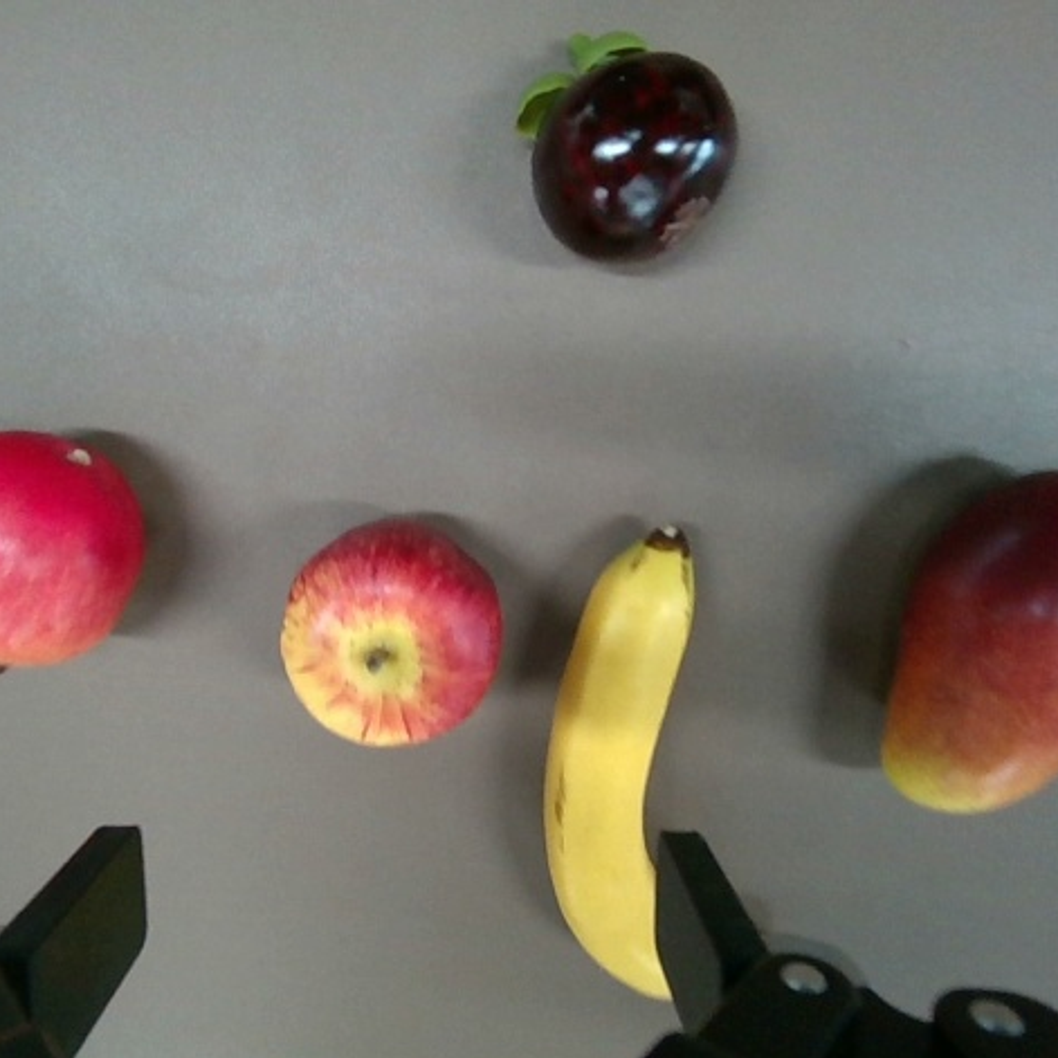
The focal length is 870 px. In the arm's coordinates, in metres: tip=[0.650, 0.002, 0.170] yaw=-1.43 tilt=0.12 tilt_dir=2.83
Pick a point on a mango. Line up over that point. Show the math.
Mango: pixel (1016, 639)
Where the gripper would land: (439, 679)
Gap right in the image ≈ 0.177 m
Gap up in the image ≈ 0.009 m
Image right, in the arm's axes = (cos(yaw), sin(yaw)) = (cos(-1.43), sin(-1.43)) = (0.140, -0.990)
Image up, in the arm's axes = (-sin(yaw), cos(yaw)) = (0.990, 0.140)
Move = gap right · image right + gap up · image up = 0.177 · (0.140, -0.990) + 0.009 · (0.990, 0.140) = (0.034, -0.174) m
Goal = tip + move = (0.650, 0.002) + (0.034, -0.174) = (0.684, -0.172) m
Length of the move = √(0.034² + (-0.174)²) = 0.177 m
Lined up before moving (within 0.02 m)? 0.177 ≥ 0.02, so no
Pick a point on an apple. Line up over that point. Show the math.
Apple: pixel (391, 632)
Where the gripper would land: (439, 679)
Gap right in the image ≈ -0.015 m
Gap up in the image ≈ 0.014 m
Image right, in the arm's axes = (cos(yaw), sin(yaw)) = (cos(-1.43), sin(-1.43)) = (0.140, -0.990)
Image up, in the arm's axes = (-sin(yaw), cos(yaw)) = (0.990, 0.140)
Move = gap right · image right + gap up · image up = -0.015 · (0.140, -0.990) + 0.014 · (0.990, 0.140) = (0.012, 0.017) m
Goal = tip + move = (0.650, 0.002) + (0.012, 0.017) = (0.662, 0.019) m
Length of the move = √(0.012² + 0.017²) = 0.021 m
Lined up before moving (within 0.02 m)? 0.021 ≥ 0.02, so no
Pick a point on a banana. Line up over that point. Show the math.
Banana: pixel (616, 760)
Where the gripper would land: (439, 679)
Gap right in the image ≈ 0.059 m
Gap up in the image ≈ -0.041 m
Image right, in the arm's axes = (cos(yaw), sin(yaw)) = (cos(-1.43), sin(-1.43)) = (0.140, -0.990)
Image up, in the arm's axes = (-sin(yaw), cos(yaw)) = (0.990, 0.140)
Move = gap right · image right + gap up · image up = 0.059 · (0.140, -0.990) + (-0.041) · (0.990, 0.140) = (-0.032, -0.064) m
Goal = tip + move = (0.650, 0.002) + (-0.032, -0.064) = (0.618, -0.062) m
Length of the move = √((-0.032)² + (-0.064)²) = 0.072 m
Lined up before moving (within 0.02 m)? 0.072 ≥ 0.02, so no
